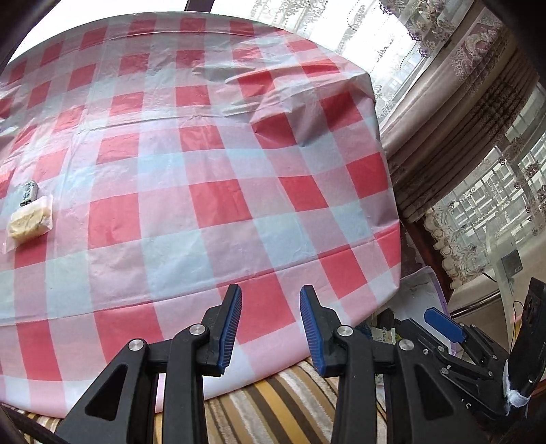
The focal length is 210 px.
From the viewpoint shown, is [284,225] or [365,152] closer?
[284,225]

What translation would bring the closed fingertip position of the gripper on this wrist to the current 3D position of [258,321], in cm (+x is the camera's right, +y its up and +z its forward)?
(-0.9, -3.7, 3.8)

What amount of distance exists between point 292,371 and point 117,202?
8.85 inches

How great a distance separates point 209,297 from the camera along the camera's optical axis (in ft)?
0.54

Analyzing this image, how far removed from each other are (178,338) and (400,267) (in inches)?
11.73

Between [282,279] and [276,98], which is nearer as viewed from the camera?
[282,279]

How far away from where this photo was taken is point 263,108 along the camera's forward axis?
288 millimetres

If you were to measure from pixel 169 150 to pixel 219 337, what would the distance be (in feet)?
0.75

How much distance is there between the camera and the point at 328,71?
25.1 cm

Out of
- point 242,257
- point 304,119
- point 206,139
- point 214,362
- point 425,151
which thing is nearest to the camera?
point 214,362

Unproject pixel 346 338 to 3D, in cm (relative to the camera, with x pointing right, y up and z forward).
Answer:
(3.0, -3.9, 7.1)

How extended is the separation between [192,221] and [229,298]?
0.12 metres

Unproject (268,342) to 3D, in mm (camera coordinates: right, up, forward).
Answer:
(-1, -89, 161)

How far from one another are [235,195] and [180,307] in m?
0.13

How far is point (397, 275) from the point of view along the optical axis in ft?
0.84

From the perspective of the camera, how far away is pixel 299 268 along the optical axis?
8.22 inches

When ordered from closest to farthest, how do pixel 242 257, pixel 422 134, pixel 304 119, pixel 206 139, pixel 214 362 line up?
1. pixel 214 362
2. pixel 242 257
3. pixel 206 139
4. pixel 304 119
5. pixel 422 134

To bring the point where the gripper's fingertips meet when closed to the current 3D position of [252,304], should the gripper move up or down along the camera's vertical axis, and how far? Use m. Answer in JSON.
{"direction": "down", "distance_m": 0.024}

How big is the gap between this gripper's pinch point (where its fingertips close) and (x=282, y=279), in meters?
0.07

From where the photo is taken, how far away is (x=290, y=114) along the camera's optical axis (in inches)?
10.94

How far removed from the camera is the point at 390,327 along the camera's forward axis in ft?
1.19

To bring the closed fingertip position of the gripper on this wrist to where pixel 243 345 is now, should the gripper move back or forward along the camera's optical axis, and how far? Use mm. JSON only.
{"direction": "forward", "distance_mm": 23}

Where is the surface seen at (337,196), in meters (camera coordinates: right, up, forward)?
(0.096, 0.056, 0.283)

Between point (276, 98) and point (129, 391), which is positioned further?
point (276, 98)

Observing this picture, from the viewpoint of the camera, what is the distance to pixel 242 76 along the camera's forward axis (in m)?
0.29

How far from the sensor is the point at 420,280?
0.39 m

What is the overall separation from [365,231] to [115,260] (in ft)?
0.98
